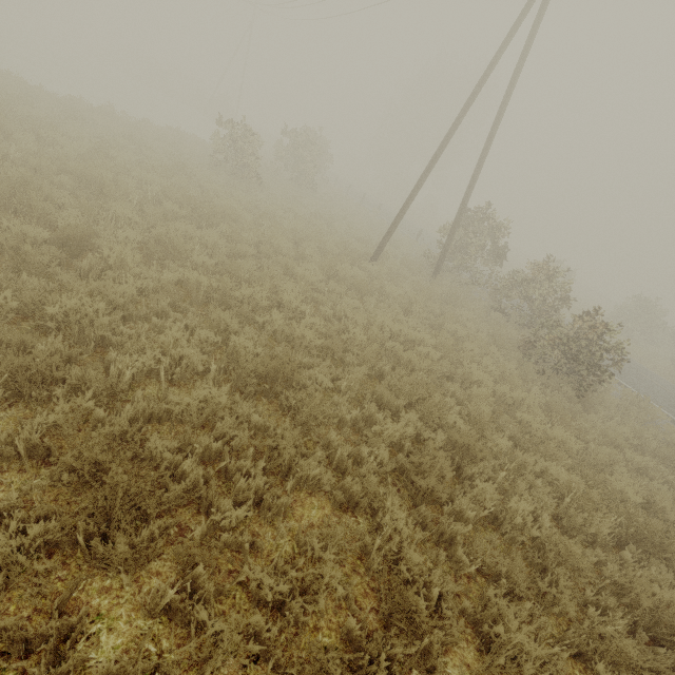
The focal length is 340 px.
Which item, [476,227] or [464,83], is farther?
[464,83]

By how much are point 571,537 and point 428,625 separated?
3333 millimetres

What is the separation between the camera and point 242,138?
15.4 metres

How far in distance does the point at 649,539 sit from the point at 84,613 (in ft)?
23.9

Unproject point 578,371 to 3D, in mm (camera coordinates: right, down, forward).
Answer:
(6806, 968, 9531)

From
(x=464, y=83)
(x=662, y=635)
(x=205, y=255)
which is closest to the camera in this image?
(x=662, y=635)

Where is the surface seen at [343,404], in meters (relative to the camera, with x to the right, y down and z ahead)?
(0.09, 1.06, 5.36)

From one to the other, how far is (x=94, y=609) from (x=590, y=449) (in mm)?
8904

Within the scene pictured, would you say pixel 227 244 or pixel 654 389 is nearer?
pixel 227 244

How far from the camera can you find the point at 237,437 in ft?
14.0

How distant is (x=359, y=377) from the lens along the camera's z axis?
18.4ft

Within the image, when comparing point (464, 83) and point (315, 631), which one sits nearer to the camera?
point (315, 631)

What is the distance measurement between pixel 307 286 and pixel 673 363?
25.3 m

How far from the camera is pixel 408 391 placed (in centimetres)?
605

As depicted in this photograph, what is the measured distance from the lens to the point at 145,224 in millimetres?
7930

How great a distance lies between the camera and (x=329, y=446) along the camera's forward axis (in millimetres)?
4645

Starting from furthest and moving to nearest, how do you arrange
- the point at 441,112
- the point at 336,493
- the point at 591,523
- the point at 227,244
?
the point at 441,112
the point at 227,244
the point at 591,523
the point at 336,493

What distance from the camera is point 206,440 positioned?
12.0 ft

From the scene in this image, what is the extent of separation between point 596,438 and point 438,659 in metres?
7.36

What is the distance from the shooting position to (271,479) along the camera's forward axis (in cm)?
373

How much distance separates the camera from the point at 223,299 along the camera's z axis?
6477mm

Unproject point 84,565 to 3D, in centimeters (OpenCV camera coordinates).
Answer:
(-203, 183, 271)
